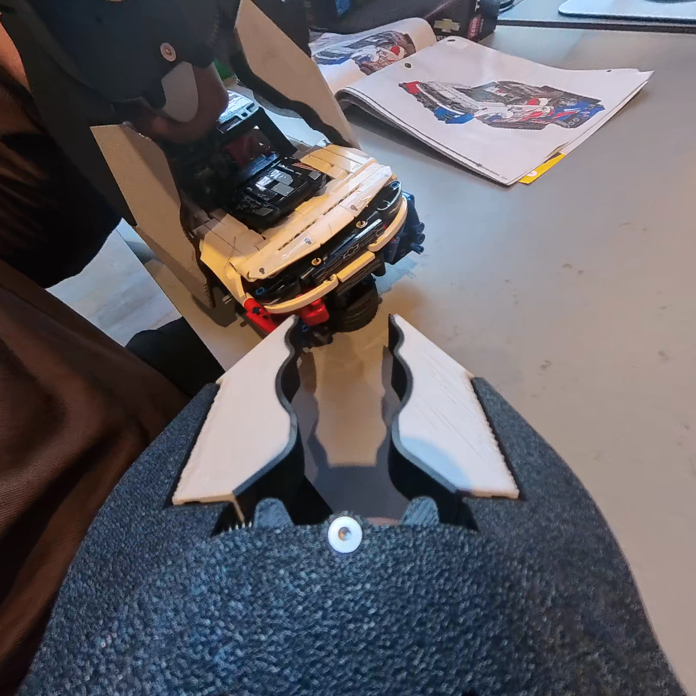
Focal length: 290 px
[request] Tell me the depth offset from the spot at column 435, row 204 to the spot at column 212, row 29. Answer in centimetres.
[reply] Roughly -11.6 cm.
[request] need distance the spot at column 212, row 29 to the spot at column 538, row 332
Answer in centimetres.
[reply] Roughly 22.5 cm.
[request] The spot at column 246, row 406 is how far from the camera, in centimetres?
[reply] Roughly 8.3 cm.
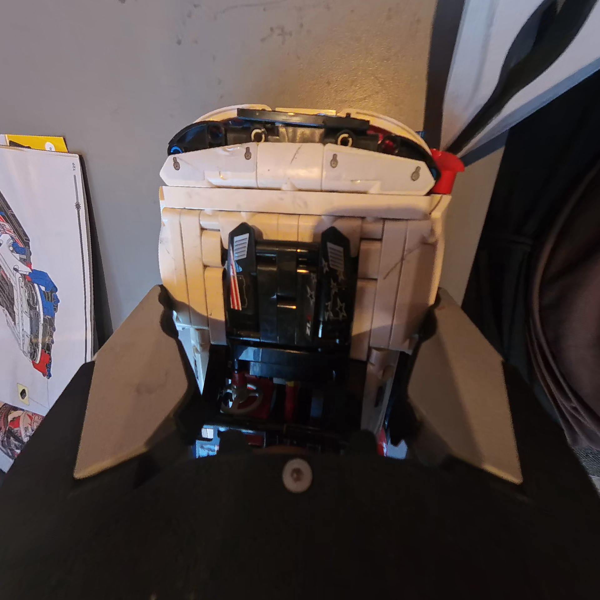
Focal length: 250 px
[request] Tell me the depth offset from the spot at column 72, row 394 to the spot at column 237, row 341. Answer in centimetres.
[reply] Roughly 4.7 cm.
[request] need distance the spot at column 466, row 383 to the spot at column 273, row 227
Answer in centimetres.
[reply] Roughly 8.3 cm.
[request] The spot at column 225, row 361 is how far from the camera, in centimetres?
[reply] Roughly 12.5 cm.
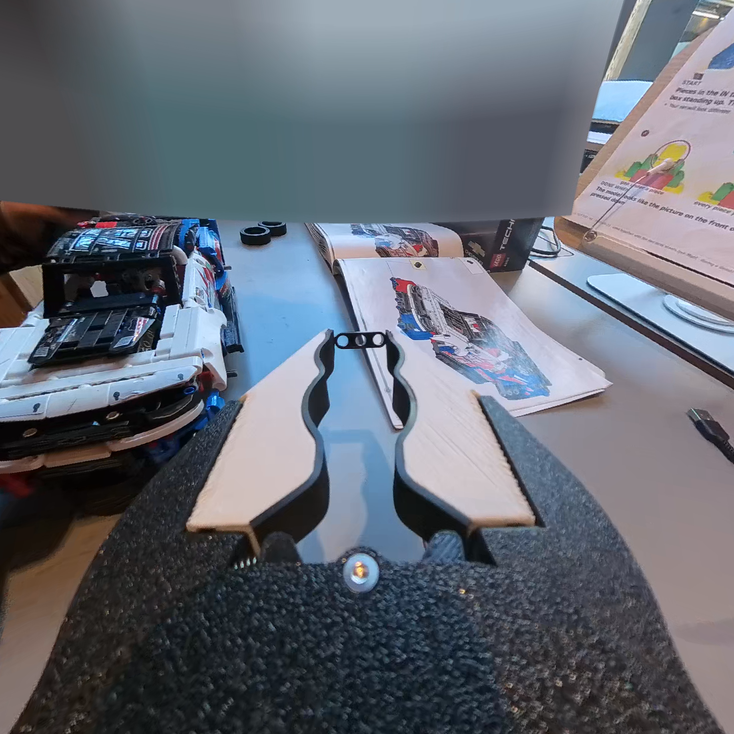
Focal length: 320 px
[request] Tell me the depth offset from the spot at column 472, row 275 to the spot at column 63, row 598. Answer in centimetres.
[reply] Roughly -26.0 cm.
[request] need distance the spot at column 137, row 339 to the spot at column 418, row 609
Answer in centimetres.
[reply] Roughly 18.9 cm.
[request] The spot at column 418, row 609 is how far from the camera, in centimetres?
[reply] Roughly 4.8 cm.
